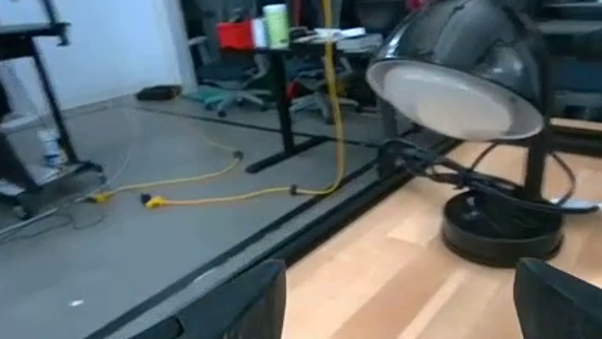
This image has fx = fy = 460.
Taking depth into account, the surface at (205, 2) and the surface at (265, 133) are 1.43 meters apart.
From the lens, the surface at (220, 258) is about 1.97 meters away.
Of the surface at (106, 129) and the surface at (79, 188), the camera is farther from the surface at (106, 129).
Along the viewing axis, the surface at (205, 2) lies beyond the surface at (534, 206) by 3.71 meters.
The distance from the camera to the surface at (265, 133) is 3.48 meters.
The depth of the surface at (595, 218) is 0.50 meters.
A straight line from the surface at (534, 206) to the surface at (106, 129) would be 3.96 meters long.
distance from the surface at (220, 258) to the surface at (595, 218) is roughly 1.65 meters
